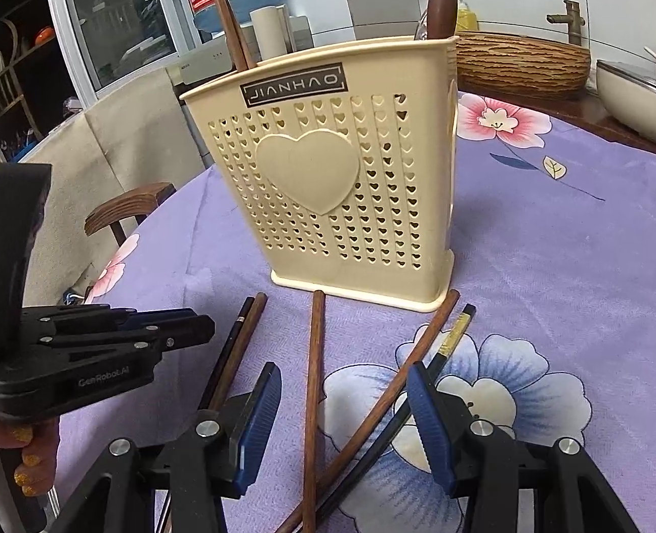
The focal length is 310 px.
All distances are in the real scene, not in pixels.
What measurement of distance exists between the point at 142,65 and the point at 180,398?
3.585ft

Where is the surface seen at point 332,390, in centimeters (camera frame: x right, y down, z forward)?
(0.2, 7.0, 16.6)

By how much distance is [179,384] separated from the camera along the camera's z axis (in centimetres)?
18.9

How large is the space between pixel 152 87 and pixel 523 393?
1.135m

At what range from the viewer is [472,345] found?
0.163 m

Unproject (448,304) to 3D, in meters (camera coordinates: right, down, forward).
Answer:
(0.075, 0.023, 0.184)

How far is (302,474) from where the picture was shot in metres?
0.133

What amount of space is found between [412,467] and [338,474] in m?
0.036

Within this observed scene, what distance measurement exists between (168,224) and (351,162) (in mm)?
323

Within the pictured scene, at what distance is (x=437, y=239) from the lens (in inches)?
6.06

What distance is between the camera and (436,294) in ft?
0.611

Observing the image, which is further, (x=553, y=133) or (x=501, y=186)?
(x=553, y=133)

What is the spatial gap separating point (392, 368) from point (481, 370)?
0.051m

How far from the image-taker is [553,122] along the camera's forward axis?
12.79 inches

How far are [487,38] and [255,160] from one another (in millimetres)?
624

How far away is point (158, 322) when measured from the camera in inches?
6.17

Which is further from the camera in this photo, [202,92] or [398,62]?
[202,92]

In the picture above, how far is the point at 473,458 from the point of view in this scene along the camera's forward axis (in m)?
0.064

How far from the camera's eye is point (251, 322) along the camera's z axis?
0.212 meters

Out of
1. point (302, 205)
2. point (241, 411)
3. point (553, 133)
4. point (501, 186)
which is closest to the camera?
point (241, 411)

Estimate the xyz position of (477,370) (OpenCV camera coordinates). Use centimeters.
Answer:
(8.2, 5.7, 15.1)

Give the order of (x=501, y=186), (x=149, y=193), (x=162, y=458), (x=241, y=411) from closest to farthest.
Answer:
(x=162, y=458), (x=241, y=411), (x=501, y=186), (x=149, y=193)
